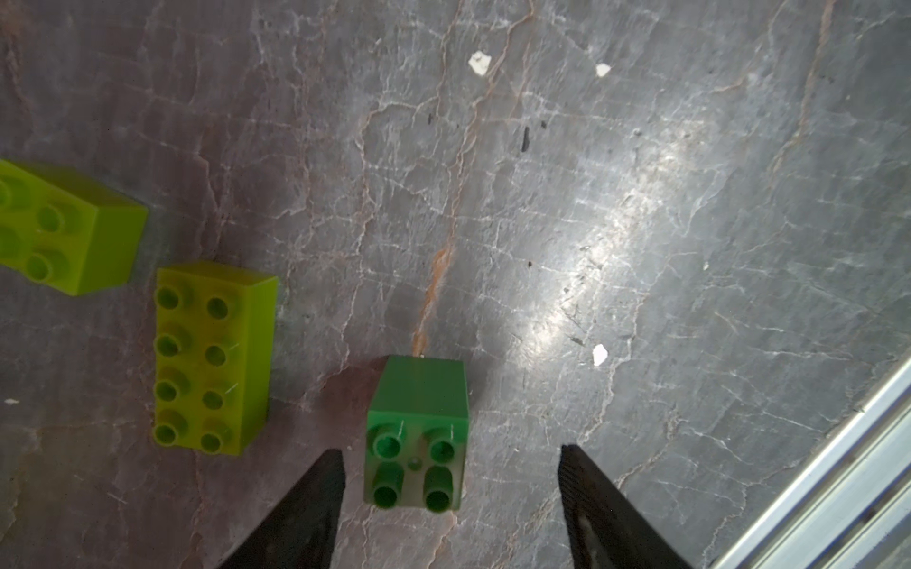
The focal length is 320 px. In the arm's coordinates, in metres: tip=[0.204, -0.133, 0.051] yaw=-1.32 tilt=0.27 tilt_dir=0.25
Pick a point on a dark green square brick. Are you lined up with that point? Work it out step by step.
Dark green square brick: pixel (416, 434)
Spot straight below the gripper: (452, 458)
Offset right in the picture ≈ -0.011 m
Offset up in the picture ≈ 0.006 m
Picture right, in the arm's axes = (cos(yaw), sin(yaw)) = (cos(-1.32), sin(-1.32)) = (0.248, -0.969)
Picture up, in the arm's axes = (-sin(yaw), cos(yaw)) = (0.969, 0.248)
Move = offset right * picture right + offset up * picture up = -0.011 * (0.248, -0.969) + 0.006 * (0.969, 0.248) = (0.003, 0.012) m
New position = tip + move = (0.204, -0.133) + (0.003, 0.012) = (0.207, -0.121) m
Length of the move = sqrt(0.003^2 + 0.012^2) = 0.012 m
Lined up (within 0.02 m)? 0.012 < 0.02, so yes
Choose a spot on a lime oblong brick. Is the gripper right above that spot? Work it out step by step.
Lime oblong brick: pixel (211, 354)
Spot straight below the gripper: (452, 458)
Offset right in the picture ≈ -0.083 m
Offset up in the picture ≈ 0.024 m
Picture right, in the arm's axes = (cos(yaw), sin(yaw)) = (cos(-1.32), sin(-1.32)) = (0.248, -0.969)
Picture up, in the arm's axes = (-sin(yaw), cos(yaw)) = (0.969, 0.248)
Move = offset right * picture right + offset up * picture up = -0.083 * (0.248, -0.969) + 0.024 * (0.969, 0.248) = (0.003, 0.086) m
New position = tip + move = (0.204, -0.133) + (0.003, 0.086) = (0.207, -0.047) m
Length of the move = sqrt(0.003^2 + 0.086^2) = 0.086 m
Lined up (within 0.02 m)? 0.086 >= 0.02, so no
